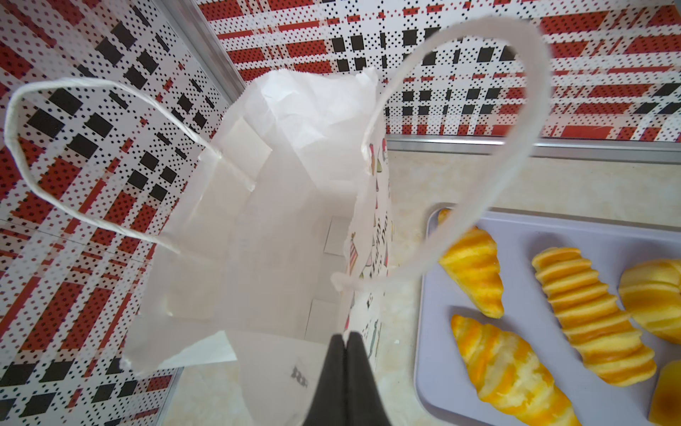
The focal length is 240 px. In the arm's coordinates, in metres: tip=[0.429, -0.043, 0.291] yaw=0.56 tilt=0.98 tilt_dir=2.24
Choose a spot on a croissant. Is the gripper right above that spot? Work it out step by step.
Croissant: at (511, 380)
Going straight down, the gripper lands at: (376, 349)
Offset right in the picture ~ 0.144 m
Offset up in the picture ~ -0.029 m
Picture right, in the arm's axes = (cos(yaw), sin(yaw)) = (cos(0.56), sin(0.56)) = (0.847, 0.531)
Picture up, in the arm's axes = (-sin(yaw), cos(yaw)) = (-0.531, 0.847)
Move = offset right * picture right + offset up * picture up = 0.144 * (0.847, 0.531) + (-0.029) * (-0.531, 0.847) = (0.137, 0.052) m
Target = tip + move = (0.429, -0.043) + (0.137, 0.052) = (0.566, 0.009) m
Distance to move = sqrt(0.137**2 + 0.052**2) = 0.147 m
Lined up (within 0.02 m)? 0.147 >= 0.02, so no
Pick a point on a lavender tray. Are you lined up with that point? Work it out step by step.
Lavender tray: at (615, 246)
Going straight down, the gripper lands at: (376, 349)
Offset right in the picture ~ 0.339 m
Offset up in the picture ~ 0.115 m
Picture right, in the arm's axes = (cos(yaw), sin(yaw)) = (cos(0.56), sin(0.56)) = (0.847, 0.531)
Picture up, in the arm's axes = (-sin(yaw), cos(yaw)) = (-0.531, 0.847)
Move = offset right * picture right + offset up * picture up = 0.339 * (0.847, 0.531) + 0.115 * (-0.531, 0.847) = (0.226, 0.277) m
Target = tip + move = (0.429, -0.043) + (0.226, 0.277) = (0.655, 0.234) m
Distance to move = sqrt(0.226**2 + 0.277**2) = 0.357 m
Lined up (within 0.02 m)? 0.357 >= 0.02, so no
